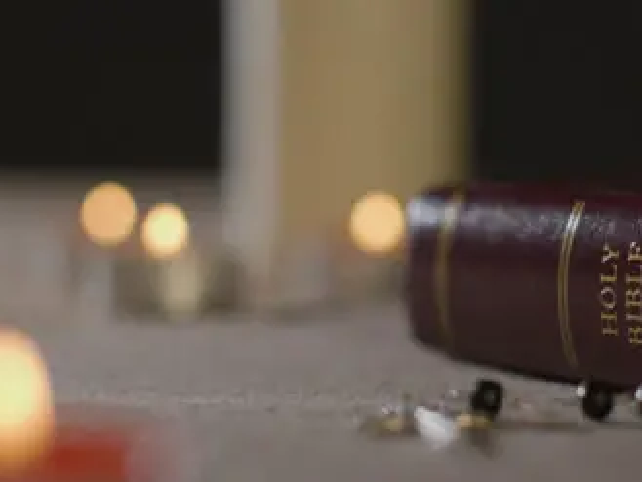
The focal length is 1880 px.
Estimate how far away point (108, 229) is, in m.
0.549
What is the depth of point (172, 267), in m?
0.524
